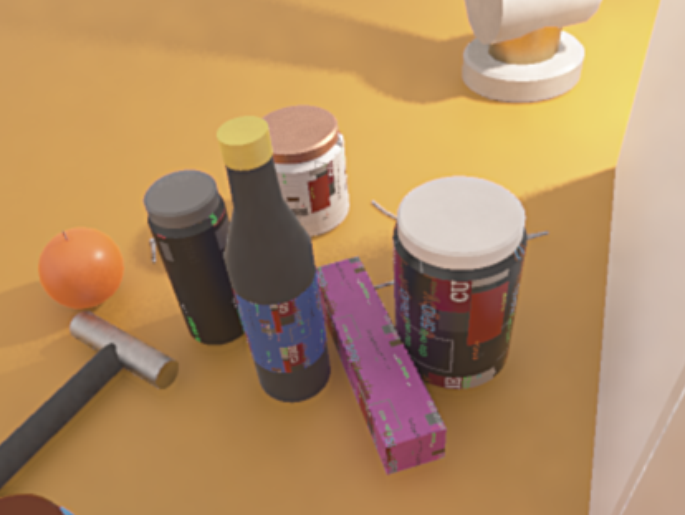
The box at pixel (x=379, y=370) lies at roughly 47 cm from the camera.
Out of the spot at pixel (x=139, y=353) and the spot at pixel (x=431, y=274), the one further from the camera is the spot at pixel (x=139, y=353).
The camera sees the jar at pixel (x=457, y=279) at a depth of 41 cm.
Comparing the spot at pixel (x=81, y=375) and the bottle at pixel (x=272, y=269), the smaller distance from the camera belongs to the bottle at pixel (x=272, y=269).
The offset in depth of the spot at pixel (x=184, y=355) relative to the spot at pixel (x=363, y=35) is -42 cm.
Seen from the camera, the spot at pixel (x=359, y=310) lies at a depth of 51 cm.
